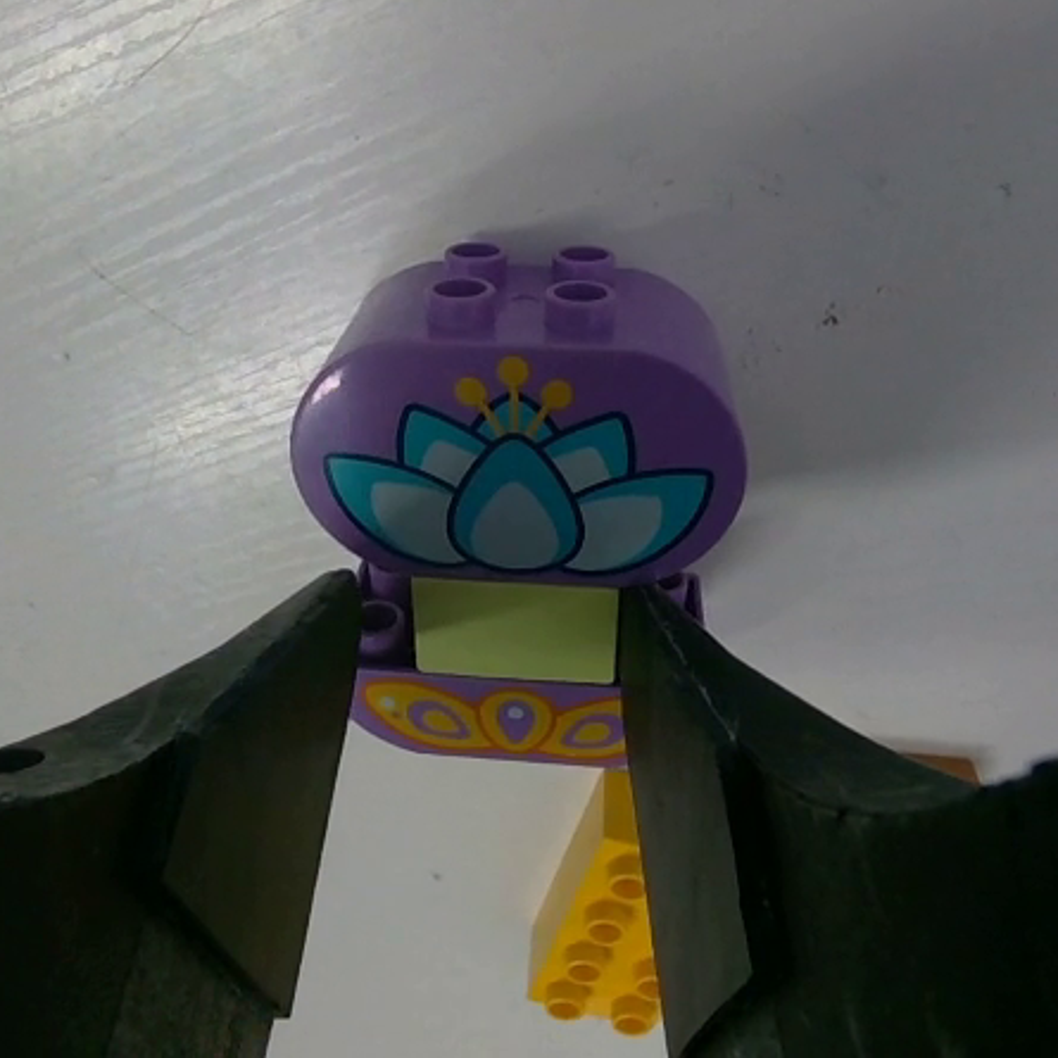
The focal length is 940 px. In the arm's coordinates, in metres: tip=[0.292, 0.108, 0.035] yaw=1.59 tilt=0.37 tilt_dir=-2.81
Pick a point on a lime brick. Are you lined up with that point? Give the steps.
Lime brick: pixel (517, 633)
Going straight down, the gripper lands at: (485, 597)
Offset right in the picture ≈ 0.006 m
Offset up in the picture ≈ -0.002 m
Picture right, in the arm's axes = (cos(yaw), sin(yaw)) = (cos(1.59), sin(1.59)) = (-0.019, 1.000)
Picture up, in the arm's axes = (-sin(yaw), cos(yaw)) = (-1.000, -0.019)
Move = offset right × picture right + offset up × picture up = 0.006 × (-0.019, 1.000) + (-0.002) × (-1.000, -0.019) = (0.002, 0.006) m
New position = tip + move = (0.292, 0.108) + (0.002, 0.006) = (0.294, 0.114) m
Distance to move = √(0.002² + 0.006²) = 0.006 m
Lined up (within 0.02 m)? 0.006 < 0.02, so yes
